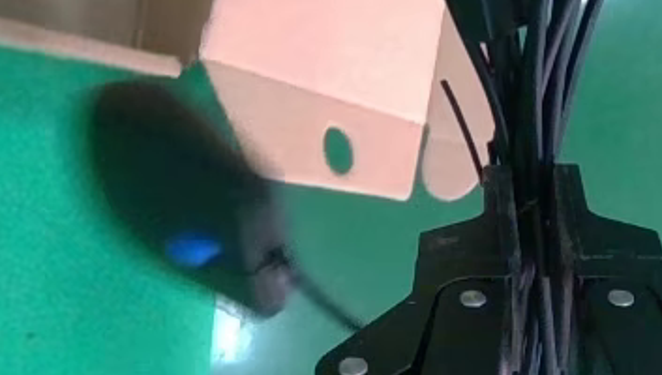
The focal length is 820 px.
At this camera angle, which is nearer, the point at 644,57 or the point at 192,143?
the point at 192,143

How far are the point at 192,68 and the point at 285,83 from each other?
47 millimetres

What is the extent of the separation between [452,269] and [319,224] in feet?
1.059

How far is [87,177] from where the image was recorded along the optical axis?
0.373m

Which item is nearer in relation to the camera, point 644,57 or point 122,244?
point 122,244

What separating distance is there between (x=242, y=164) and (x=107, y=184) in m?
0.063

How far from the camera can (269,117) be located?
0.413 meters

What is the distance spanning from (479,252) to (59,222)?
0.278 meters

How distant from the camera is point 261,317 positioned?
426 mm

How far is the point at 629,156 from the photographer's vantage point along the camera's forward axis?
0.594 m

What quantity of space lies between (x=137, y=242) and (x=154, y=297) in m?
0.027

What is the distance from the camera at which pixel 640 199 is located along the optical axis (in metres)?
0.605

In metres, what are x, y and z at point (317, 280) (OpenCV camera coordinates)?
(-0.005, 0.050, 0.446)

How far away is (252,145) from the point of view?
1.350 feet

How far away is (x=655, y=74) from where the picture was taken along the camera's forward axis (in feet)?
1.977

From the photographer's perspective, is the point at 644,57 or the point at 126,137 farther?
the point at 644,57

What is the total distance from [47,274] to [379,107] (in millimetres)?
182

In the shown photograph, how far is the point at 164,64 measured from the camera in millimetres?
379

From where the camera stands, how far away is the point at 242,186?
41.1cm

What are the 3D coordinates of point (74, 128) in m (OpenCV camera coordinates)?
(-0.105, -0.025, 0.369)

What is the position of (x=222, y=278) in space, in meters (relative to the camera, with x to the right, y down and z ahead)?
(-0.050, 0.044, 0.409)
